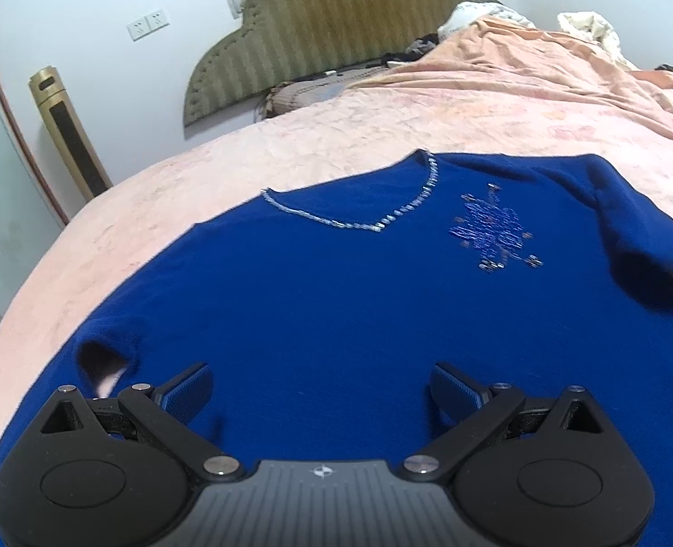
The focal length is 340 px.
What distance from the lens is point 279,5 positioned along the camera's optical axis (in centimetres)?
116.6

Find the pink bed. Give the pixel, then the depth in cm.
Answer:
(189,181), 53.2 cm

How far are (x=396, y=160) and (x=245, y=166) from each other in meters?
0.24

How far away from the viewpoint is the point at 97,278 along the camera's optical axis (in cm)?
35.7

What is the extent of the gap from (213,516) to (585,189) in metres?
0.34

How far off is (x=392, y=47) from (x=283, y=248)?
167.8cm

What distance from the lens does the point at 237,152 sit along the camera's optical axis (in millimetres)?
577

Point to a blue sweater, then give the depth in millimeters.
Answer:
(326, 299), 232 millimeters

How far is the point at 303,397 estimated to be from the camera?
17.8cm

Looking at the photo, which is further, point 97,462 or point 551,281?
point 551,281

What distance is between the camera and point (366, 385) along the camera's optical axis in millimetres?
175

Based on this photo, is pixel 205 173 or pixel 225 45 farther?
pixel 225 45

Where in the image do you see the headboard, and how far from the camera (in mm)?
[307,40], 1307 mm

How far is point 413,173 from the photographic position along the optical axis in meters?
0.34

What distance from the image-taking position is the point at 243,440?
0.16m

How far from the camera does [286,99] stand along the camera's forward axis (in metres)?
1.18

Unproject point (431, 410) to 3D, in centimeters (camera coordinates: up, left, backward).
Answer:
(-6.8, -4.8, -15.5)

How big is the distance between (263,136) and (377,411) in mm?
585

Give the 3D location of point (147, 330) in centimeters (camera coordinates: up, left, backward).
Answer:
(-4.6, 15.7, -24.9)

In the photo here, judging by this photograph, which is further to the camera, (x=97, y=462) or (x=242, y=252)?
(x=242, y=252)
